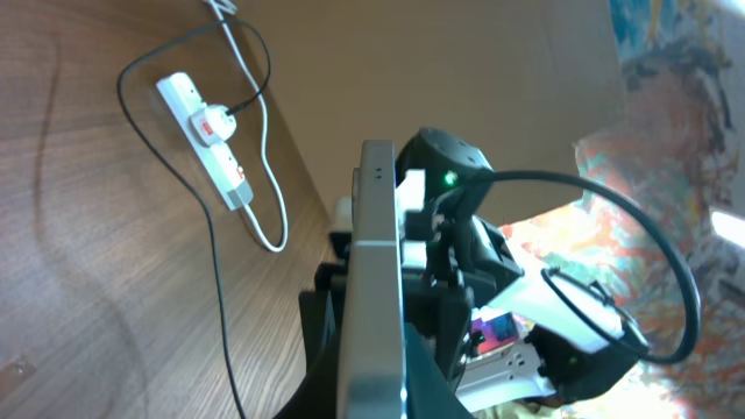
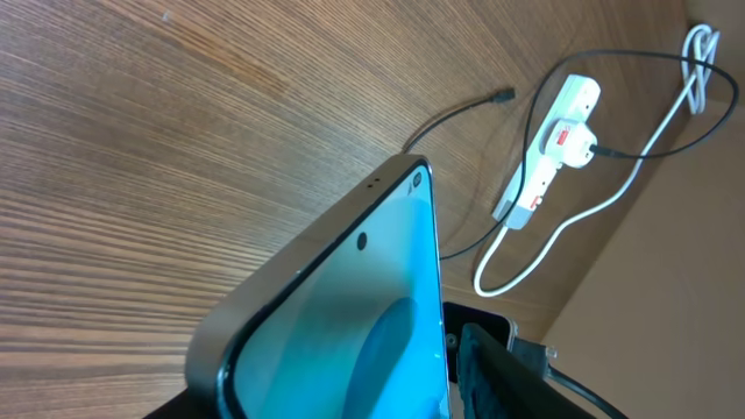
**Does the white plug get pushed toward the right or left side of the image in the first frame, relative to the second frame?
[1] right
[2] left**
[2] left

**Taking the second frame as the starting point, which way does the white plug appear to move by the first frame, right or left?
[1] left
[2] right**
[1] left

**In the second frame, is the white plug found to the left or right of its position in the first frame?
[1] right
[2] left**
[1] right

